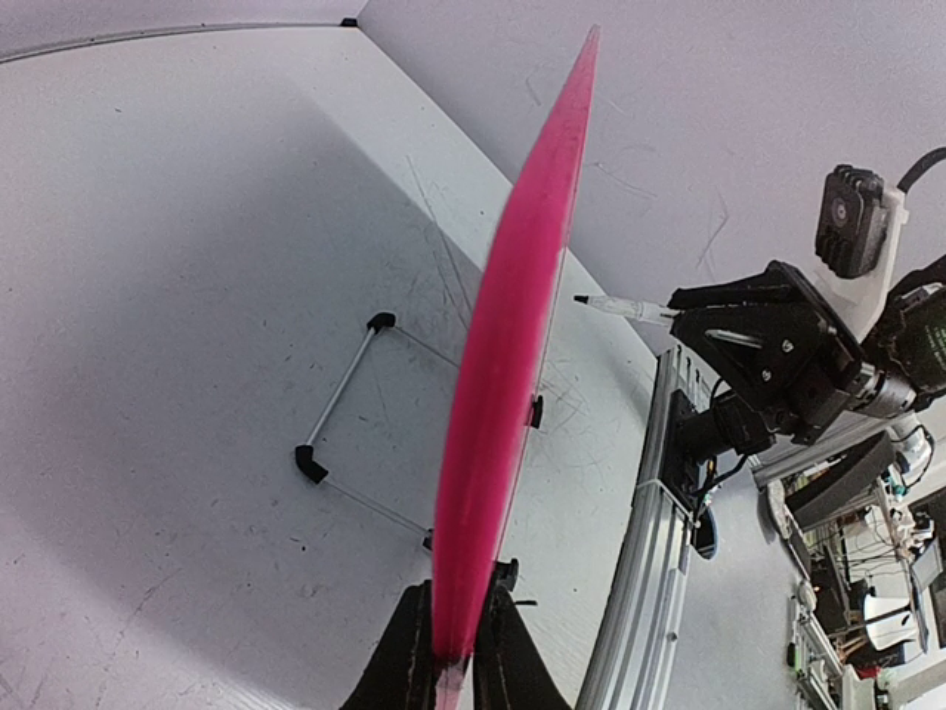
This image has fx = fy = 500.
The camera sees the pink blade at (521, 277) at a depth of 4cm.
Relative to the camera, the white marker at (642, 311) sits at a depth of 24cm.
The left-right offset of the white marker at (642, 311) with respect to the end effector is 9cm right.
The sideways and vertical offset from the gripper's axis to the pink blade at (521, 277) is 0cm right and 7cm up.
